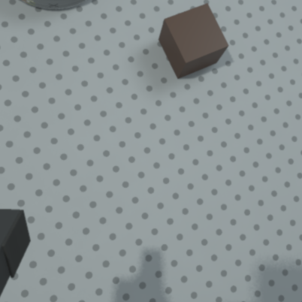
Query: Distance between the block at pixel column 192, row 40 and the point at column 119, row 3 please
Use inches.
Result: 3.0 inches
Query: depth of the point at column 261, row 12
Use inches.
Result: 13.4 inches
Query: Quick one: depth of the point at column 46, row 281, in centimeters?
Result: 29.2 centimeters
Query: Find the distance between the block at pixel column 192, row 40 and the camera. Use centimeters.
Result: 29.2 centimeters
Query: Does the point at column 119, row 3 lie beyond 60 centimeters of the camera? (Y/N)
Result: N
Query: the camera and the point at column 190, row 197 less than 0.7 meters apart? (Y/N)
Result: Y
